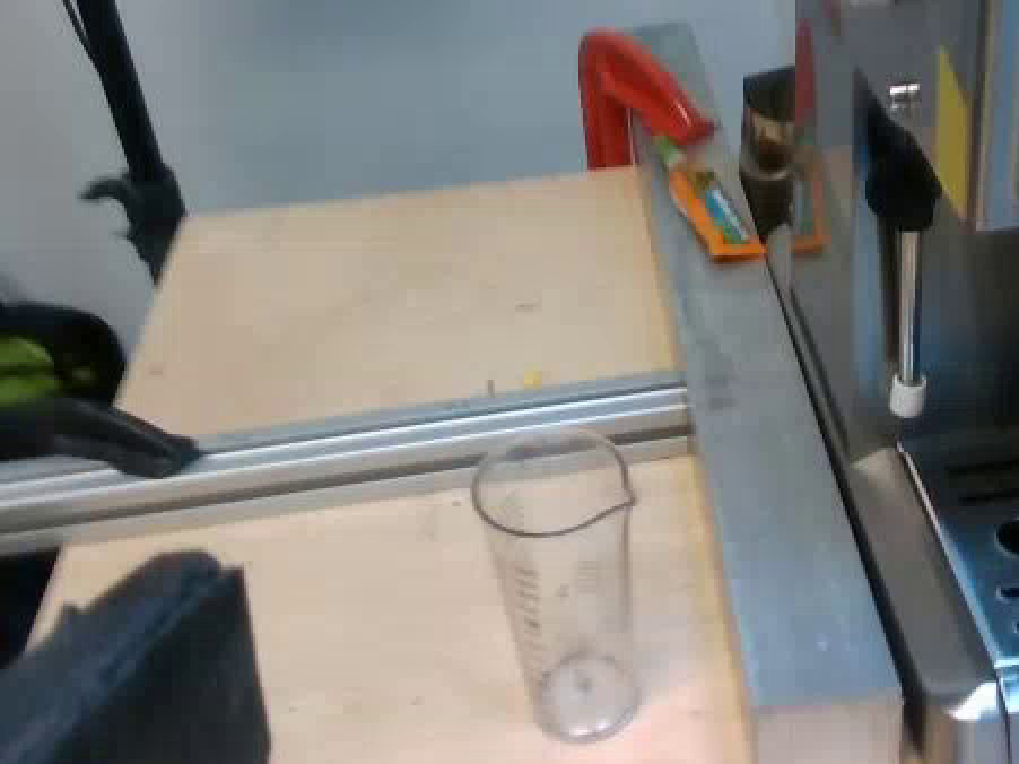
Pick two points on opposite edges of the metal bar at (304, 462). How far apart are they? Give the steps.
Real size: about 3.6 cm
Endpoints: (300, 428), (311, 506)
Size in pixels = sqrt((311 - 300)^2 + (506 - 428)^2) = 79 px
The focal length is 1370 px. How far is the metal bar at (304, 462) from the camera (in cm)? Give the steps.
Depth = focal length * real size / size in pixels = 1370 * 3.6 / 79 = 62.4 cm
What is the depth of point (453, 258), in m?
0.777
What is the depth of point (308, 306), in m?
0.751
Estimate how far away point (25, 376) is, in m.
1.516
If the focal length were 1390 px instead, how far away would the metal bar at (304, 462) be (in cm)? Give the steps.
Depth = focal length * real size / size in pixels = 1390 * 3.6 / 79 = 63.3 cm
